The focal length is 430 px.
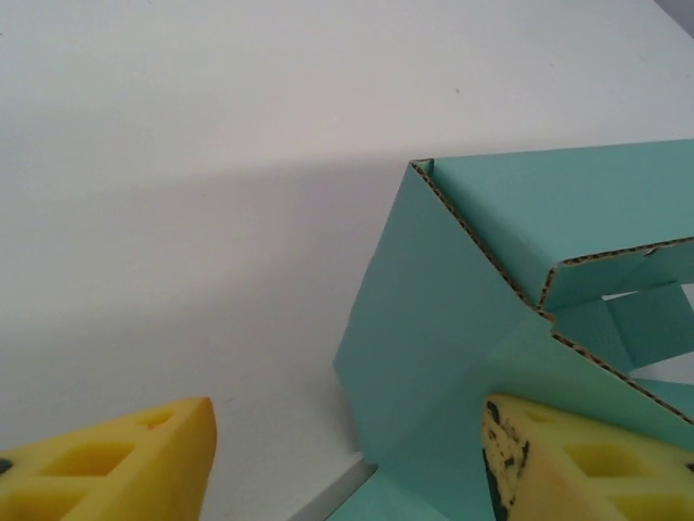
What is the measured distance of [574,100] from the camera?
1.170 ft

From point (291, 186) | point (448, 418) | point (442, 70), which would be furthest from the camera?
point (442, 70)

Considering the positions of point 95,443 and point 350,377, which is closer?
point 95,443

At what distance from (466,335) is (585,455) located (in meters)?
0.03

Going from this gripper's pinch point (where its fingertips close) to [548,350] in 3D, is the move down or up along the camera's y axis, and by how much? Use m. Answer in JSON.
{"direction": "up", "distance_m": 0.018}

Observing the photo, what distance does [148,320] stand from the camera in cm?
16.1

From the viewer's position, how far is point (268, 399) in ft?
0.53

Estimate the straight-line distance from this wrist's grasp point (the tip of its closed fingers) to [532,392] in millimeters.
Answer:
38

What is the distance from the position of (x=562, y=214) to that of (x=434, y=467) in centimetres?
7.8

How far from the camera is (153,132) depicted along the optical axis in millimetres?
202

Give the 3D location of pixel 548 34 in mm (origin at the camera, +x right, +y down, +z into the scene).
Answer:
(196, -216, 402)

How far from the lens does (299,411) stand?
16.3cm

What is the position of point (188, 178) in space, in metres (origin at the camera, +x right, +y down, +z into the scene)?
(-0.072, -0.038, 0.196)

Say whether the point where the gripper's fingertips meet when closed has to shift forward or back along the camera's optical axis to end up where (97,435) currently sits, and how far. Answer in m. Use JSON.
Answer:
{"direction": "back", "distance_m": 0.019}

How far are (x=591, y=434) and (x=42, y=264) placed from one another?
180 millimetres

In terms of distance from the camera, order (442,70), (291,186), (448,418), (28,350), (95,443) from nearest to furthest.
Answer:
(95,443)
(448,418)
(28,350)
(291,186)
(442,70)

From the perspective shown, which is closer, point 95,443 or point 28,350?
point 95,443

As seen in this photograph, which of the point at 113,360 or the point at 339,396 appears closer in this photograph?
the point at 113,360

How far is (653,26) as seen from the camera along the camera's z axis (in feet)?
1.67

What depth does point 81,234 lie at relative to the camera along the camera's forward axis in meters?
0.17

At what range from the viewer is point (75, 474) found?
68 mm

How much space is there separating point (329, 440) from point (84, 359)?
9.3 centimetres

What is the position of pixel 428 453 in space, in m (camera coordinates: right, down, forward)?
(0.024, 0.055, 0.121)

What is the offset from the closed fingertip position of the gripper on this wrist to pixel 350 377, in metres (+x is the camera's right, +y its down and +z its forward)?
(0.001, 0.007, 0.059)

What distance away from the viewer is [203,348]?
16.3cm

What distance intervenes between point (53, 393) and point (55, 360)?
0.01 m

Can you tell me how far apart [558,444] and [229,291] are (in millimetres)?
137
